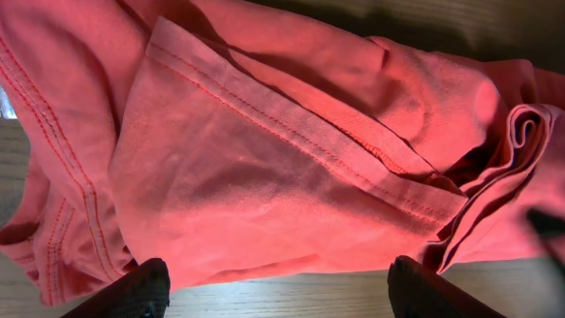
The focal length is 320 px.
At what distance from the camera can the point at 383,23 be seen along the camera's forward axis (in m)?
0.18

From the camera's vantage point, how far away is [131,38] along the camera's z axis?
0.14m

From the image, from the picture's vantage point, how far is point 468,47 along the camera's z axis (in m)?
0.20

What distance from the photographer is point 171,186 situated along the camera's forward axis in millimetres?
159

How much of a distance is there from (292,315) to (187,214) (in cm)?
16.9

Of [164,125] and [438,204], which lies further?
[438,204]

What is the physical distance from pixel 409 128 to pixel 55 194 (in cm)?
19.5

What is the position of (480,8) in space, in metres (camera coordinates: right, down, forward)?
(0.121, -0.092, 0.193)

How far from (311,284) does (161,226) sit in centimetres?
15.2

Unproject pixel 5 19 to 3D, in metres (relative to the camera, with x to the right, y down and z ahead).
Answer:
(-0.115, -0.058, 0.130)

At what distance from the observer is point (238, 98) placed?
0.16 m

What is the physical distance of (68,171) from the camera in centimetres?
15.3

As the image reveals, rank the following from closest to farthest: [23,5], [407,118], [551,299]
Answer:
1. [23,5]
2. [407,118]
3. [551,299]

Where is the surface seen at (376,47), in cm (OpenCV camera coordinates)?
(4.9, -5.8, 16.6)

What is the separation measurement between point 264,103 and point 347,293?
20.2 centimetres

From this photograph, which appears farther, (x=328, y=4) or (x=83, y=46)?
(x=328, y=4)

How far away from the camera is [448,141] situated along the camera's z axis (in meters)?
0.18

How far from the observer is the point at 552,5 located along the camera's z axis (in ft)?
0.66

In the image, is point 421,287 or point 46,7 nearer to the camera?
point 421,287

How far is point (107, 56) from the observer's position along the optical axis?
0.15 m

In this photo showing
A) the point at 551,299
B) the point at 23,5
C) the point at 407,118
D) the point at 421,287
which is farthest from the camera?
the point at 551,299

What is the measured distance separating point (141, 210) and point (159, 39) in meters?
0.08

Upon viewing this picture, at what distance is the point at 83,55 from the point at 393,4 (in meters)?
0.17
